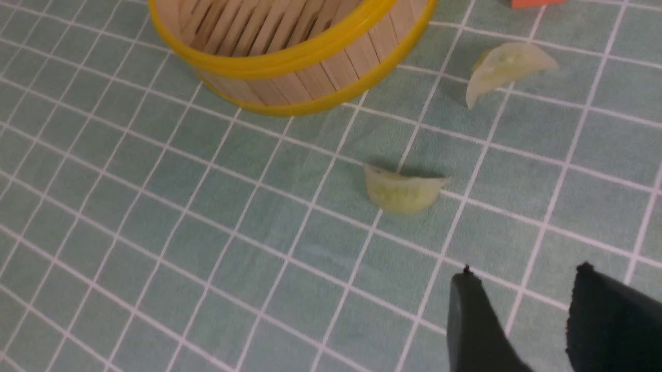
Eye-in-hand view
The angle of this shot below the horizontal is 61°.
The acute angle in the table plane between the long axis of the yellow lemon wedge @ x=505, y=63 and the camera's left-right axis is 18°.
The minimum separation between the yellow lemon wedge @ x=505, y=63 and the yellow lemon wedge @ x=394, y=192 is 5.8 centimeters.
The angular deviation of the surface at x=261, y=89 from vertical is 0°.
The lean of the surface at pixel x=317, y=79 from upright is 1°.
